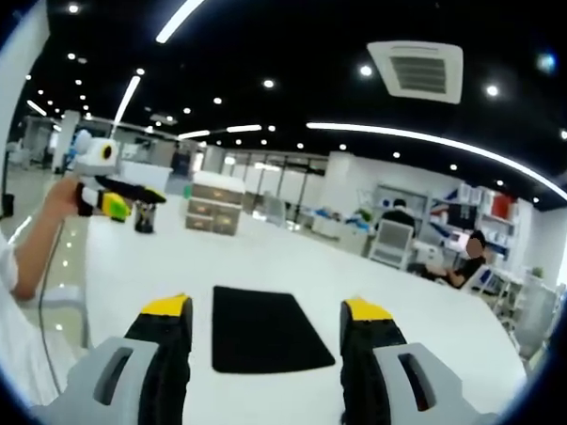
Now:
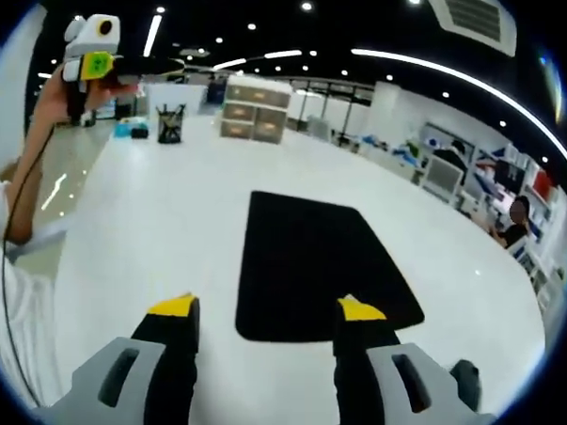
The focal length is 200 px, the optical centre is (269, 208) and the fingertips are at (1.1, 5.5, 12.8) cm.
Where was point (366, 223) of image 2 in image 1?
[299, 306]
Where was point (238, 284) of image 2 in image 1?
[211, 346]
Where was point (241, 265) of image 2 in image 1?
[211, 338]
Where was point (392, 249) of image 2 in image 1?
[318, 324]
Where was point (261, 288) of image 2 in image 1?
[225, 347]
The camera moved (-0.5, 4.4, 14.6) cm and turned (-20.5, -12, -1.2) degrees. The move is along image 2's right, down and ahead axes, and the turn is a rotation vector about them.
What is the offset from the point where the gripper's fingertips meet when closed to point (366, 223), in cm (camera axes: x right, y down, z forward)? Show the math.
Same point in image 1: (299, 306)
Lens distortion: too large to triangulate
Depth ≈ 31.4 cm
Right of the camera ≈ 16.6 cm
Down from the camera ≈ 2.6 cm
Offset = (right, down, depth) - fingertips = (16.6, 2.6, 31.4) - (1.1, 5.5, 12.8) = (15.5, -2.9, 18.6) cm
Would the fingertips close on that exact spot? no
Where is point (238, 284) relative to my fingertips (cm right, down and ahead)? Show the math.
Same point in image 1: (211, 346)
Lens distortion: too large to triangulate
Depth ≈ 16.7 cm
Right of the camera ≈ -2.8 cm
Down from the camera ≈ 6.8 cm
Offset = (right, down, depth) - fingertips = (-2.8, 6.8, 16.7) - (1.1, 5.5, 12.8) = (-3.9, 1.3, 3.9) cm
Would the fingertips close on that exact spot? no
